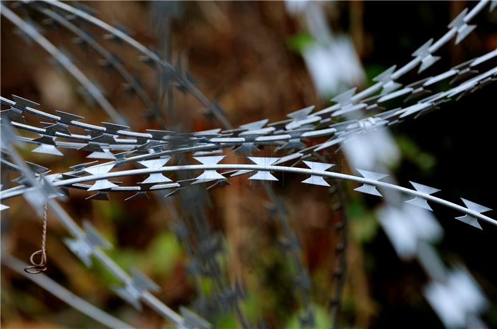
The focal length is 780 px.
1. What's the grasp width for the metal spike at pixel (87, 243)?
Around 0.7 in across.
